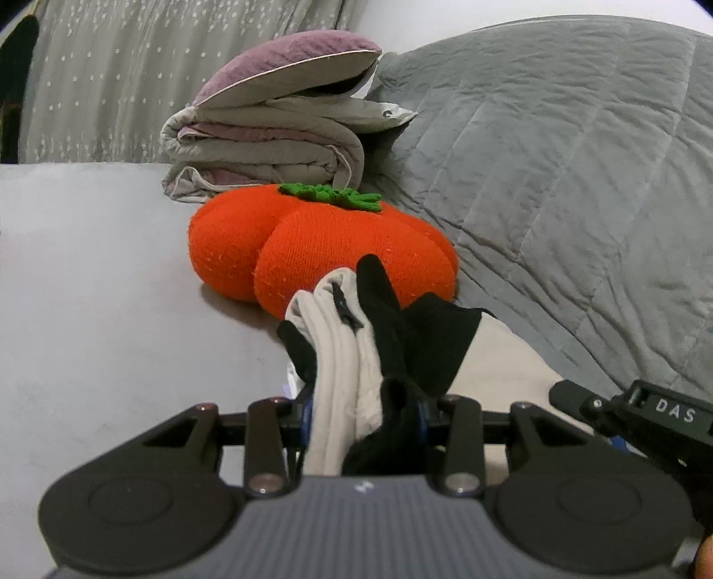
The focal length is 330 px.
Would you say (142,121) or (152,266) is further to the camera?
(142,121)

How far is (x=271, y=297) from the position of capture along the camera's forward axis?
1.060 feet

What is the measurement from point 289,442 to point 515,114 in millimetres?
636

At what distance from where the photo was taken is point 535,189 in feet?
1.396

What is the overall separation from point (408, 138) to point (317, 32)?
1.188ft

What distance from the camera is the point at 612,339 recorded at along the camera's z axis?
11.55 inches

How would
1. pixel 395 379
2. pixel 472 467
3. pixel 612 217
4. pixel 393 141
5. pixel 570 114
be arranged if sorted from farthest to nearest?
1. pixel 393 141
2. pixel 570 114
3. pixel 612 217
4. pixel 395 379
5. pixel 472 467

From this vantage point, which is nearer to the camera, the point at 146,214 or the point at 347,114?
the point at 146,214

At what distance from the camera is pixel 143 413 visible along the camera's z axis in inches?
8.43

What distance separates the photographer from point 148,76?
137.8 centimetres

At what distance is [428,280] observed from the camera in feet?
1.179

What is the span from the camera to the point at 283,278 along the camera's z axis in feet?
1.021

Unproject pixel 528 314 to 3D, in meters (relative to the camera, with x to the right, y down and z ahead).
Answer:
(0.216, 0.009, 0.401)

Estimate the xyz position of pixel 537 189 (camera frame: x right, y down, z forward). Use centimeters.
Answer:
(25.6, -17.5, 42.2)

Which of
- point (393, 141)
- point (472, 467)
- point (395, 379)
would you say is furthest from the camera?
point (393, 141)

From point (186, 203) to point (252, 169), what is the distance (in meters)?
0.180

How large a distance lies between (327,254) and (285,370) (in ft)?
0.392

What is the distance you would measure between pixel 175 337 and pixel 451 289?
1.047 feet

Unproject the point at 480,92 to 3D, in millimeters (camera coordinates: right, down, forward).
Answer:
(256, -477, 592)

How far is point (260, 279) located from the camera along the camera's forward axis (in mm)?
317

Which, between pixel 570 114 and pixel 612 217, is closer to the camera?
pixel 612 217

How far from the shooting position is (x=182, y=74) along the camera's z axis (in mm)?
1481

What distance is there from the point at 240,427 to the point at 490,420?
7.8 cm
